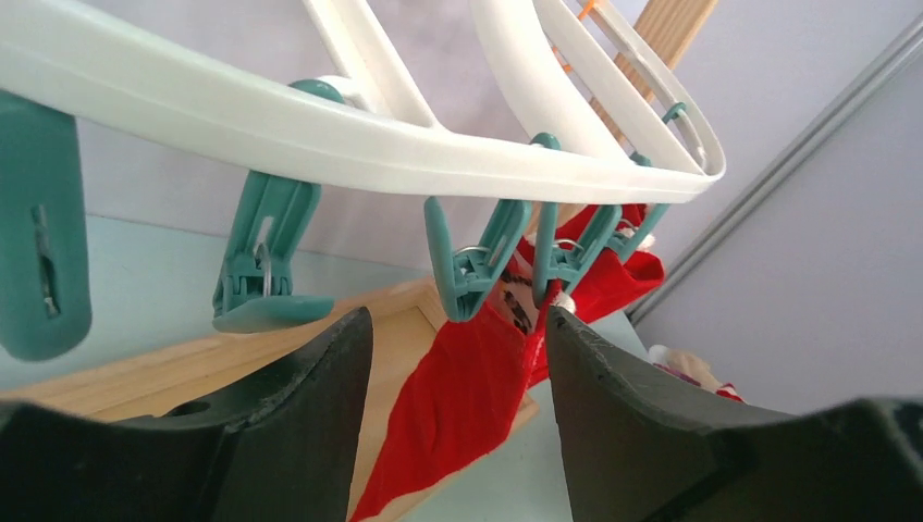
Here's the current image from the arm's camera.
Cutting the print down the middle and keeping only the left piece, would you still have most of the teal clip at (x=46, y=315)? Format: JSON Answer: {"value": "yes"}
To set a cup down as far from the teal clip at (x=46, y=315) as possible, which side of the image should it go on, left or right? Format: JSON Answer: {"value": "right"}
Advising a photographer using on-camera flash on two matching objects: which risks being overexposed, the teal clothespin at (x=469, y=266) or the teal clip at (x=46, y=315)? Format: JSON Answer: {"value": "the teal clip"}
